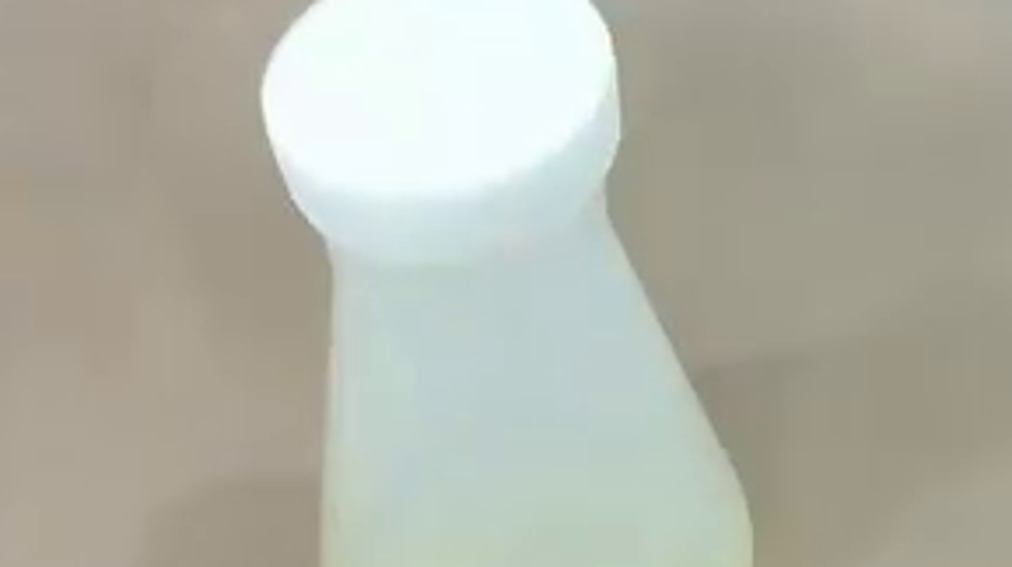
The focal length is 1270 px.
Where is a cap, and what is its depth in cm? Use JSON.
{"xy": [446, 96], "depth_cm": 17.3}
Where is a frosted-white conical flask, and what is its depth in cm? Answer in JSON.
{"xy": [541, 533], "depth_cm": 22.0}
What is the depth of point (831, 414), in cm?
34.0
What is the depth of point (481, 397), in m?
0.20
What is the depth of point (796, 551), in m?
0.32
